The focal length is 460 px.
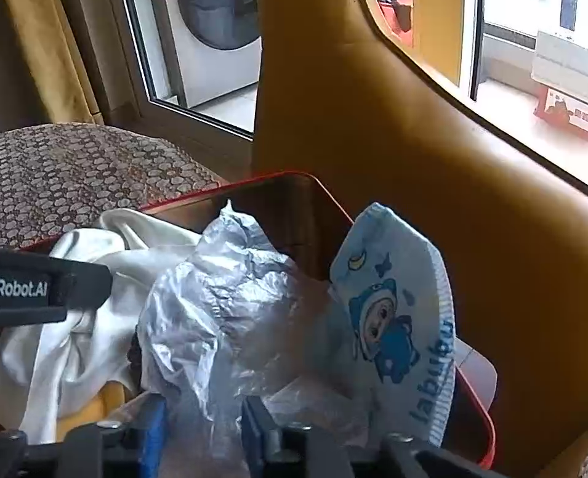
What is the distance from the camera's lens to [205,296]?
0.158 m

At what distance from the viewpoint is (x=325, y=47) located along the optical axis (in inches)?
21.72

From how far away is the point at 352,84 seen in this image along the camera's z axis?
541 mm

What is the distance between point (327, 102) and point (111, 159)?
0.287m

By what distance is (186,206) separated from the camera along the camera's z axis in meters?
0.238

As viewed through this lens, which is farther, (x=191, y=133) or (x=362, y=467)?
(x=191, y=133)

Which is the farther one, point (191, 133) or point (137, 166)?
point (191, 133)

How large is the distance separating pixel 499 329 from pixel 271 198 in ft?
1.140

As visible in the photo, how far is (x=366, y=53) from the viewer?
53.6 centimetres

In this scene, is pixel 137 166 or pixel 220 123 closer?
pixel 137 166

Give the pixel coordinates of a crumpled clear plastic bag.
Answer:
(215, 323)

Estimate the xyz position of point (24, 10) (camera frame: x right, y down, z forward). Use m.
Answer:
(-0.807, -0.774, 1.150)

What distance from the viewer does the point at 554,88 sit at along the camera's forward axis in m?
1.616

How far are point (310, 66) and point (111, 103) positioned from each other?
1.160 m

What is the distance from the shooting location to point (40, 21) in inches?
47.40

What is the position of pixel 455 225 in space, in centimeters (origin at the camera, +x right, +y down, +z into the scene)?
(17.7, -1.8, 48.1)

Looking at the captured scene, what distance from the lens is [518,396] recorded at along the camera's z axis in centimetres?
45.7

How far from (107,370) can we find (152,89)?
4.964ft
